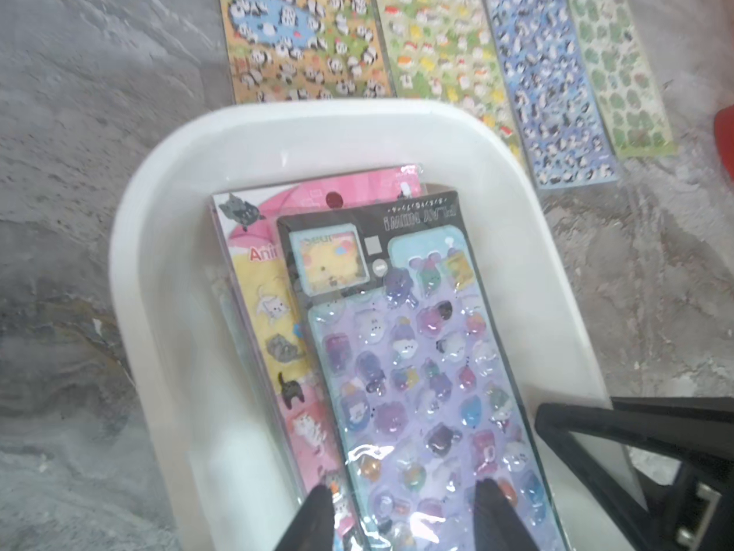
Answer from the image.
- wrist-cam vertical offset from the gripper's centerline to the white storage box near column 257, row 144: 6.4 cm up.
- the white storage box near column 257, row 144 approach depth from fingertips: 8.2 cm.
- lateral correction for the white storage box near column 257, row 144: 5.3 cm left.
